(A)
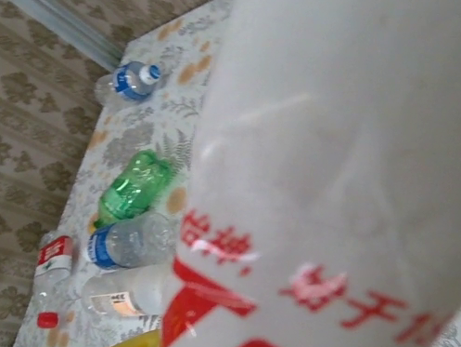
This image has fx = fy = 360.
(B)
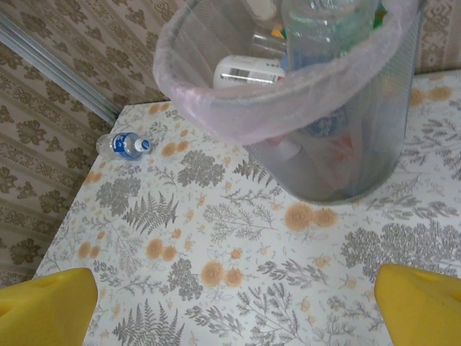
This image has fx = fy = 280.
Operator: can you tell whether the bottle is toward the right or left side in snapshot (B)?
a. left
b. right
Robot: a.
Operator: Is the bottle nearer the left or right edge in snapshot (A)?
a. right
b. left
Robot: b.
